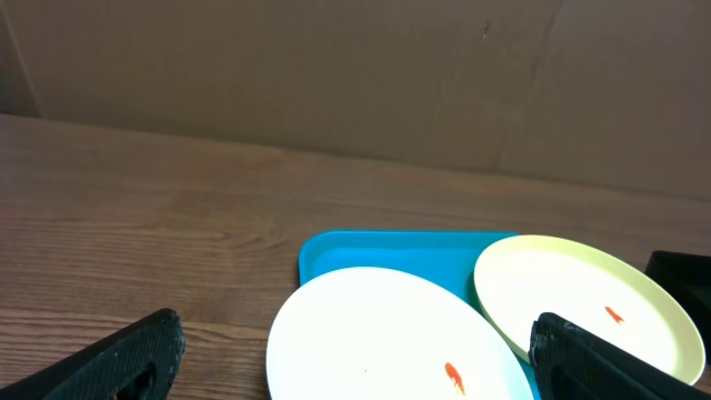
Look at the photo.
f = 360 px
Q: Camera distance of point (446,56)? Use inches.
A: approximately 21.2 inches
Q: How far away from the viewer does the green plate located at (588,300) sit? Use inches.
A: approximately 13.8 inches
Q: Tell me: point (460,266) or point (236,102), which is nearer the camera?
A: point (460,266)
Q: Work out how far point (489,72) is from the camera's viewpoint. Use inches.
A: approximately 21.9 inches
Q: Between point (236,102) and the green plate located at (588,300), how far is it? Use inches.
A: approximately 21.2 inches
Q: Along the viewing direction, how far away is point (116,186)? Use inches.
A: approximately 17.0 inches
